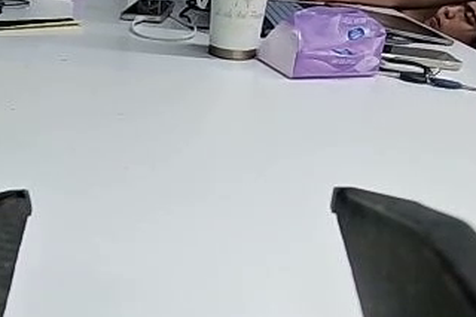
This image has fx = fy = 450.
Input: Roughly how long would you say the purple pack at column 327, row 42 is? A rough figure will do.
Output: 6 inches.
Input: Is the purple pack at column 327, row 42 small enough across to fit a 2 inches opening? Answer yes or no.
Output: No.
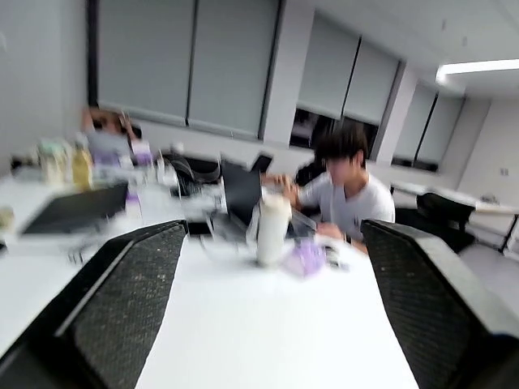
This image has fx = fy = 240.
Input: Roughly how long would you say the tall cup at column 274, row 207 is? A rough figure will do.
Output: 8 inches.
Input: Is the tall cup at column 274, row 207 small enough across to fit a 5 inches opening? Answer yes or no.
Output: Yes.
